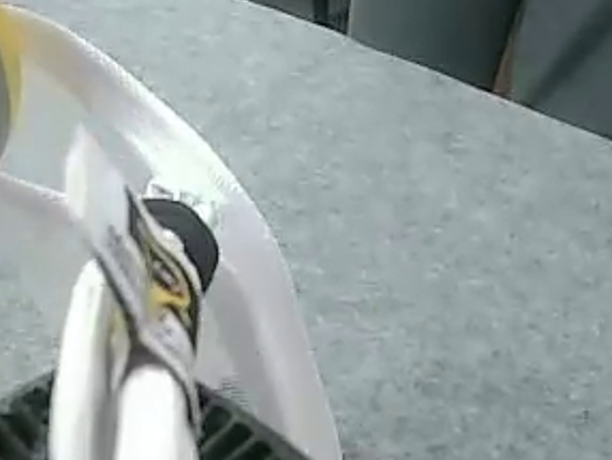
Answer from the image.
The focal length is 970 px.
[INFO] point [69, 5] z-depth: 25.4 inches
[INFO] point [392, 185] depth estimate: 20.1 inches
[INFO] range to point [272, 167]: 20.3 inches
[INFO] point-to-point distance point [476, 221]–point [386, 249]: 2.0 inches
[INFO] point [324, 110] observed depth: 22.1 inches
[INFO] point [476, 221] depth (from camera): 19.4 inches
